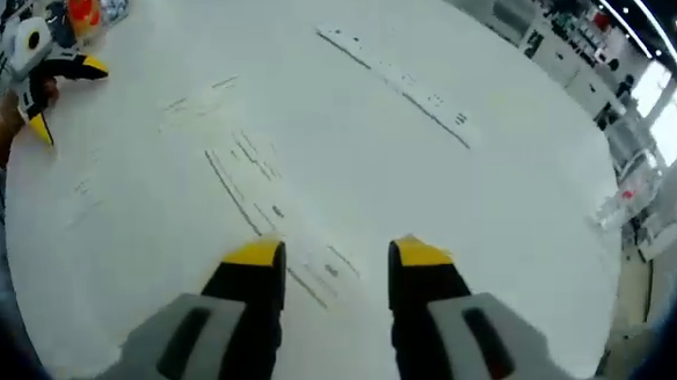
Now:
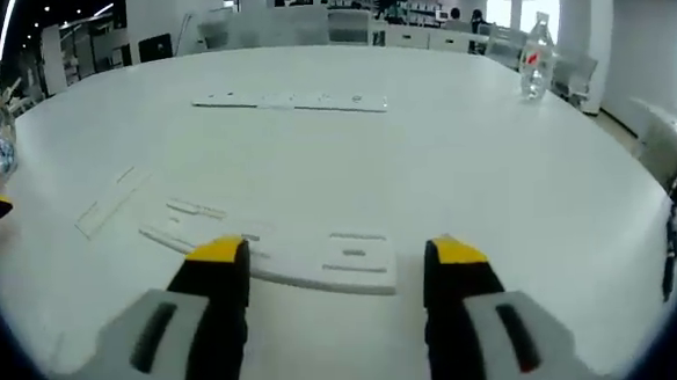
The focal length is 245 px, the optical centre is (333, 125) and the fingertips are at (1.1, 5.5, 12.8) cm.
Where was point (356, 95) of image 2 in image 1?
[462, 114]
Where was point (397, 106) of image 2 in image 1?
[488, 148]
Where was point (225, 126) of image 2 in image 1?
[330, 77]
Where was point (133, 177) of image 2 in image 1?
[228, 90]
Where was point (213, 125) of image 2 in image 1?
[321, 69]
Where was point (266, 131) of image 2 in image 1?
[360, 105]
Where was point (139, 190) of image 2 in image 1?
[224, 106]
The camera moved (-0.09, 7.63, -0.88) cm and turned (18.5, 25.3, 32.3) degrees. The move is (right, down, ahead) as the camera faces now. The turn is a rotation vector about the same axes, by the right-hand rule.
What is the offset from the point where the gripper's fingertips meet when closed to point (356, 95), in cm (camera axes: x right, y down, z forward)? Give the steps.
Match in image 1: (462, 114)
Lens distortion: too large to triangulate
Depth by eye ~ 36.6 cm
Right of the camera = (x - centre x) * depth / focal length = (356 - 333) * 36.6 / 245 = 3.4 cm
Down from the camera = (y - centre y) * depth / focal length = (95 - 125) * 36.6 / 245 = -4.5 cm
From the fingertips = (right, down, depth) - fingertips = (3.4, -4.5, 36.6) - (1.1, 5.5, 12.8) = (2.3, -10.0, 23.8) cm
Would the fingertips close on that exact spot? no
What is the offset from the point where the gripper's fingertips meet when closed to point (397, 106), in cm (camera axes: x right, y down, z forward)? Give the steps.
Match in image 1: (488, 148)
Lens distortion: too large to triangulate
Depth by eye ~ 32.7 cm
Right of the camera ~ 8.7 cm
Down from the camera ~ -2.7 cm
From the fingertips = (right, down, depth) - fingertips = (8.7, -2.7, 32.7) - (1.1, 5.5, 12.8) = (7.6, -8.2, 19.9) cm
Would the fingertips close on that exact spot? no
